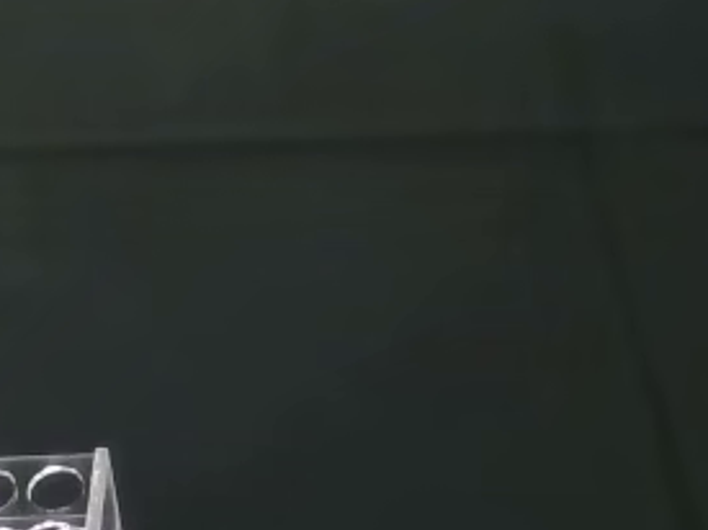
Q1. Check: pixel (426,294) nearer than 100cm to camera?
A1. Yes

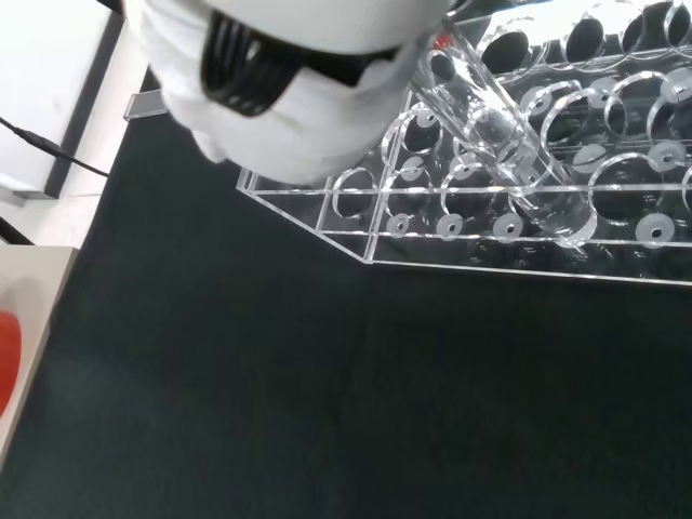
Q2. Check: the rack at pixel (433,233) nearer than 20cm to camera?
A2. No

